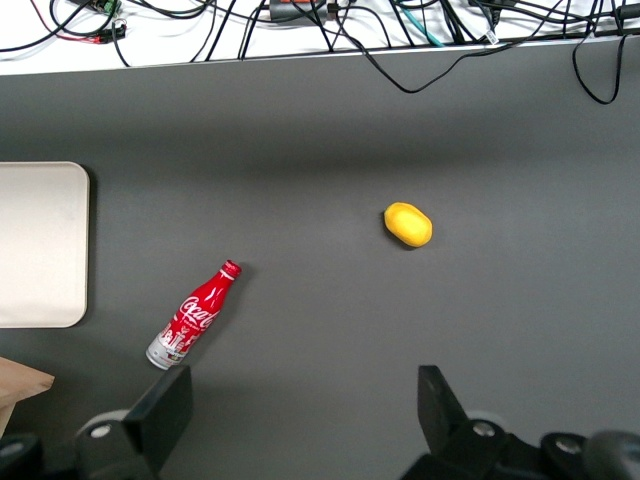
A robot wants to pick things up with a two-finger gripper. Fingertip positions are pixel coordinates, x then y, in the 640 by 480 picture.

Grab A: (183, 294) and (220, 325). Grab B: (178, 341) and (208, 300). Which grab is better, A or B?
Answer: A

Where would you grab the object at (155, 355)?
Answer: [[181, 298], [217, 326]]

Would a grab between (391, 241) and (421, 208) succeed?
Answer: Yes

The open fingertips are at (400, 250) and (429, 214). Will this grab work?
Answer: Yes

